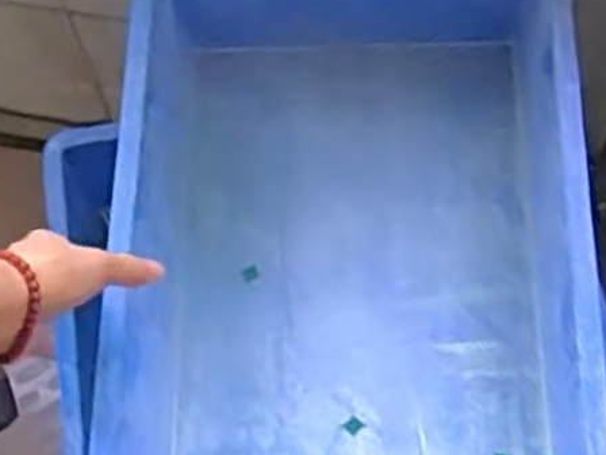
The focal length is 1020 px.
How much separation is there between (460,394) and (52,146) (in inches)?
17.64

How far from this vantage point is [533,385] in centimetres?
84.7

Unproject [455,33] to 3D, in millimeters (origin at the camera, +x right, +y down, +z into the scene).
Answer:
(147, -187, 975)

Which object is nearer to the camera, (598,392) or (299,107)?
(598,392)

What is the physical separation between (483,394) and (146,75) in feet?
1.261

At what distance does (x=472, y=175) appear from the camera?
924 millimetres

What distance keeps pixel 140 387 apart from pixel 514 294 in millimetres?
335

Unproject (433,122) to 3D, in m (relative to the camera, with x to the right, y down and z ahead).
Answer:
(0.121, -0.097, 0.941)

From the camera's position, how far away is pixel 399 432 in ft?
2.778

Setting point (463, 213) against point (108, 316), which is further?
point (463, 213)

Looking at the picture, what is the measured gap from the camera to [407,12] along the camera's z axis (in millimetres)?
951

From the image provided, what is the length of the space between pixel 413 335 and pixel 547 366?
0.381 ft

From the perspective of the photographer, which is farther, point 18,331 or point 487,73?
point 487,73

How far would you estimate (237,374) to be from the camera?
2.909 ft

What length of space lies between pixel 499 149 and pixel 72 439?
45.9 centimetres

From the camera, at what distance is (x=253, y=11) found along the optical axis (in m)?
0.938

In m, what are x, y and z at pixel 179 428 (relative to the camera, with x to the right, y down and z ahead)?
(-0.104, 0.170, 0.867)

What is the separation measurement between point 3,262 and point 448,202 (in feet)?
1.508

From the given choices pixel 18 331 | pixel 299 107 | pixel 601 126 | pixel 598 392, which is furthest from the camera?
pixel 601 126

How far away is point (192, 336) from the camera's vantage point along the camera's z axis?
89.2 centimetres

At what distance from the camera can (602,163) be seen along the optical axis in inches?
46.28

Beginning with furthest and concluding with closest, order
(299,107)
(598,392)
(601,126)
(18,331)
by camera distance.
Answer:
1. (601,126)
2. (299,107)
3. (598,392)
4. (18,331)

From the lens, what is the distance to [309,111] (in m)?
0.954
